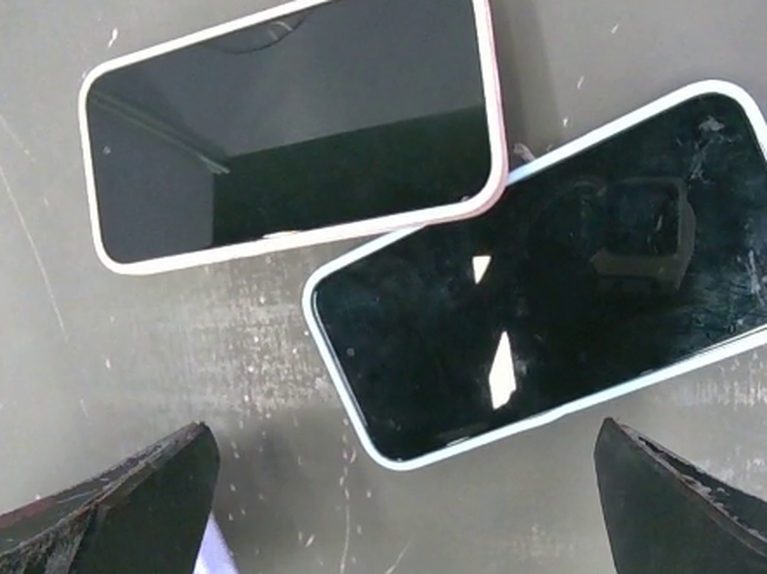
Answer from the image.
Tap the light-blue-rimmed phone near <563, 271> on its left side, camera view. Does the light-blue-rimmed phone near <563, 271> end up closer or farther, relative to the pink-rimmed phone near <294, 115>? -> Farther
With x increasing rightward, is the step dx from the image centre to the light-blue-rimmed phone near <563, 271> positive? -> Yes
